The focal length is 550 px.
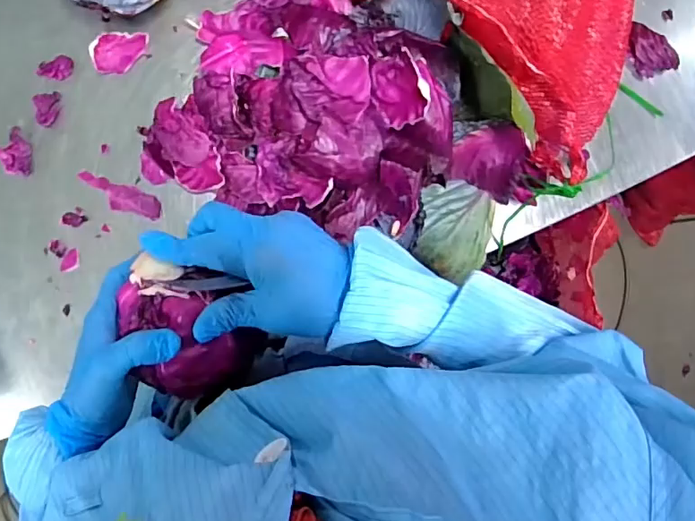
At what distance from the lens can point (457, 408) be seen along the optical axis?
0.939ft

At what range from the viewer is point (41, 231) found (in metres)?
0.523

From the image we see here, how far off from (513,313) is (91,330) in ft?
0.998

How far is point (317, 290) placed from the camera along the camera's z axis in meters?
0.339

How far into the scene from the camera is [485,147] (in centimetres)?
53.4

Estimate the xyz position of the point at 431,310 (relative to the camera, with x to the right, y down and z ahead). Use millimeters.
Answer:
(56, 31, 361)

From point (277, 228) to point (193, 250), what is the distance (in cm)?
5.6

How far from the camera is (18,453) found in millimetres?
336

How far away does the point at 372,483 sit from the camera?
0.772ft

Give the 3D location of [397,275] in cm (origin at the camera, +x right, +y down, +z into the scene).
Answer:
(3.3, 0.9, 35.5)

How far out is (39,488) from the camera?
32.1cm

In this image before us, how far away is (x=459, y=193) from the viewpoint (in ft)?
1.891

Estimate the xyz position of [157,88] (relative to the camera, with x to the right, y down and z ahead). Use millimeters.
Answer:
(-188, -184, 532)

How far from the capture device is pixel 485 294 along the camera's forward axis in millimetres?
376
